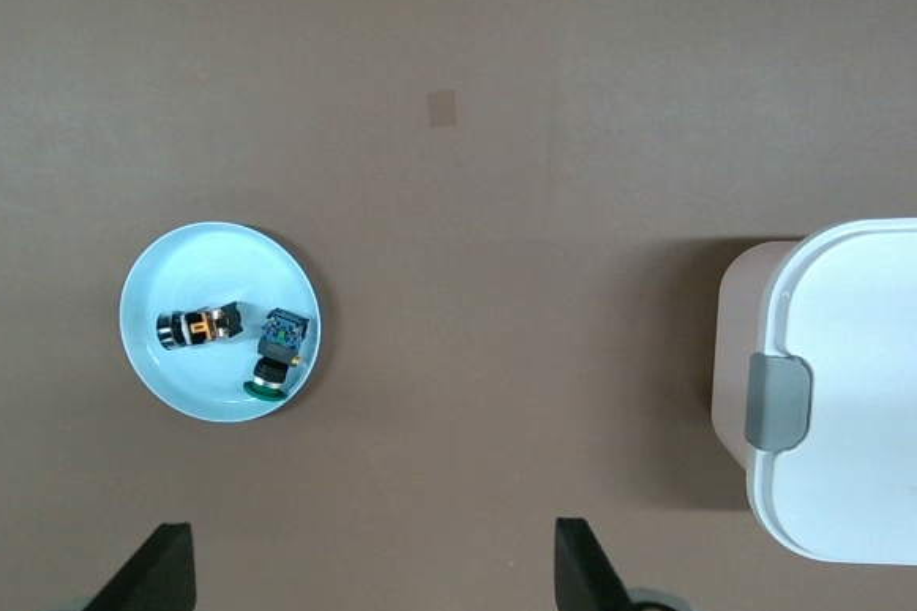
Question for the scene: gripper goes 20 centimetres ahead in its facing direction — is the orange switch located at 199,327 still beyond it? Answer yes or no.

Yes

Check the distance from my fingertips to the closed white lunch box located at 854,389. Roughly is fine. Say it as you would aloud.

Thirty-eight centimetres

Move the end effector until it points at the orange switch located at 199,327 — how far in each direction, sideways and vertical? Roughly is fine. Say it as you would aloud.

Left eighteen centimetres, up one centimetre

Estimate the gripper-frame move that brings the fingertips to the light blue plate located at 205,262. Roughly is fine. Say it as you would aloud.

Left eighteen centimetres, up six centimetres, forward forty centimetres

